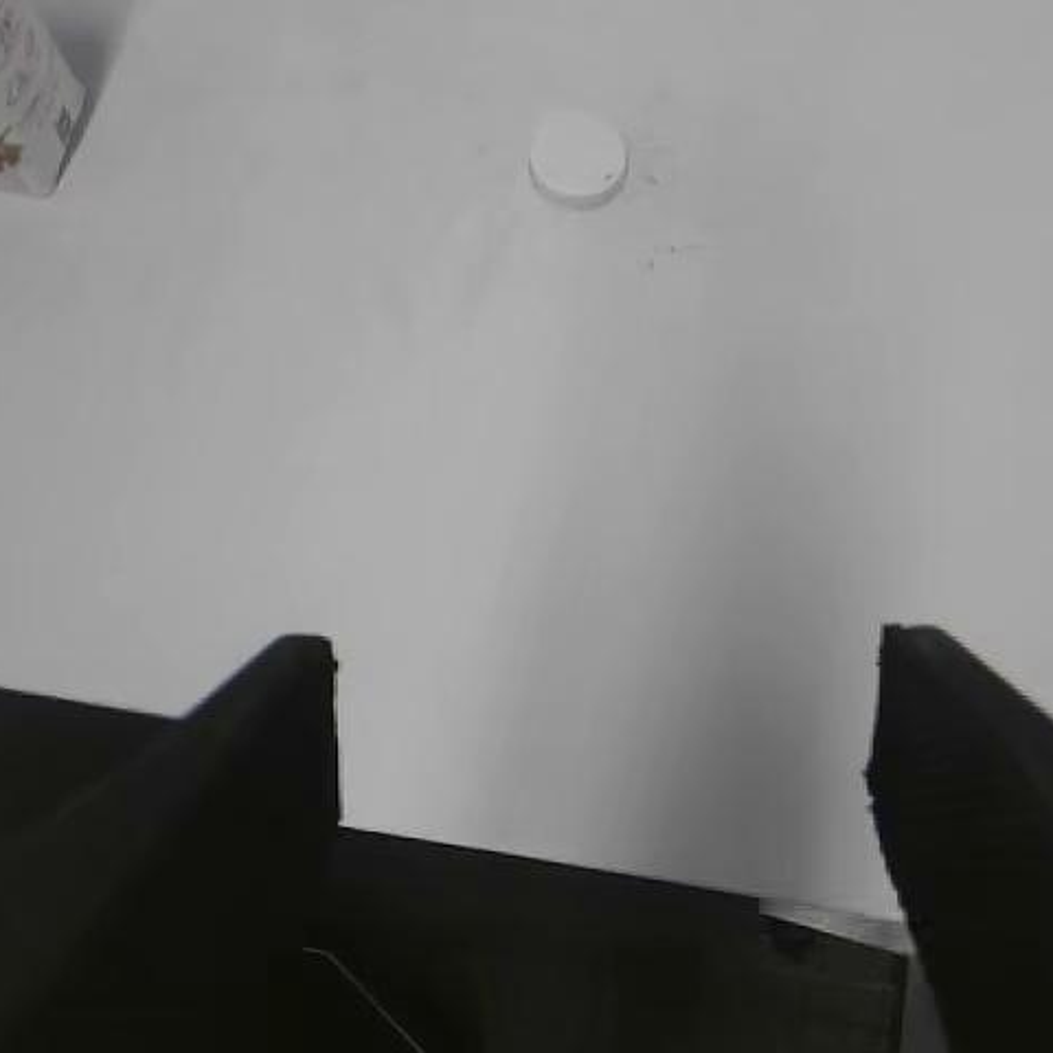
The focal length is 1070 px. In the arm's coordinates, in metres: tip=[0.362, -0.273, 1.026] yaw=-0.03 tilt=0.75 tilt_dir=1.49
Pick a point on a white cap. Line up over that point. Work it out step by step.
White cap: pixel (578, 152)
Going straight down, the gripper lands at: (565, 796)
Offset right in the image ≈ 0.004 m
Offset up in the image ≈ 0.241 m
Image right, in the arm's axes = (cos(yaw), sin(yaw)) = (cos(-0.03), sin(-0.03)) = (1.000, -0.030)
Image up, in the arm's axes = (-sin(yaw), cos(yaw)) = (0.030, 1.000)
Move = offset right × image right + offset up × image up = 0.004 × (1.000, -0.030) + 0.241 × (0.030, 1.000) = (0.011, 0.241) m
Target = tip + move = (0.362, -0.273) + (0.011, 0.241) = (0.373, -0.032) m
Length of the move = √(0.011² + 0.241²) = 0.241 m
Lined up to begin with (within 0.02 m)? 0.241 ≥ 0.02, so no
